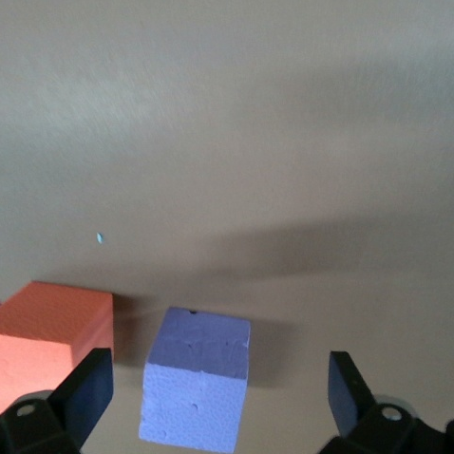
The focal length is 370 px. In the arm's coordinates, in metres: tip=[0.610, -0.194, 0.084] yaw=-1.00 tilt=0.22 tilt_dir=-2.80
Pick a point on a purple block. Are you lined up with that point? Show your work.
Purple block: at (196, 368)
Going straight down, the gripper lands at: (235, 281)
Error right in the image ~ -0.020 m
Error up in the image ~ -0.030 m
Image right, in the arm's axes = (cos(yaw), sin(yaw)) = (cos(-1.00), sin(-1.00)) = (0.540, -0.841)
Image up, in the arm's axes = (-sin(yaw), cos(yaw)) = (0.841, 0.540)
Move = error right * image right + error up * image up = -0.020 * (0.540, -0.841) + (-0.030) * (0.841, 0.540) = (-0.036, 0.001) m
Target = tip + move = (0.610, -0.194) + (-0.036, 0.001) = (0.574, -0.193) m
Length of the move = sqrt((-0.036)**2 + 0.001**2) = 0.036 m
Lined up (within 0.02 m)? 0.036 >= 0.02, so no
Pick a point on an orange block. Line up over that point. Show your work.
Orange block: at (27, 345)
Going straight down, the gripper lands at: (235, 281)
Error right in the image ~ -0.116 m
Error up in the image ~ -0.014 m
Image right, in the arm's axes = (cos(yaw), sin(yaw)) = (cos(-1.00), sin(-1.00)) = (0.540, -0.841)
Image up, in the arm's axes = (-sin(yaw), cos(yaw)) = (0.841, 0.540)
Move = error right * image right + error up * image up = -0.116 * (0.540, -0.841) + (-0.014) * (0.841, 0.540) = (-0.074, 0.090) m
Target = tip + move = (0.610, -0.194) + (-0.074, 0.090) = (0.536, -0.104) m
Length of the move = sqrt((-0.074)**2 + 0.090**2) = 0.117 m
Lined up to begin with (within 0.02 m)? 0.117 >= 0.02, so no
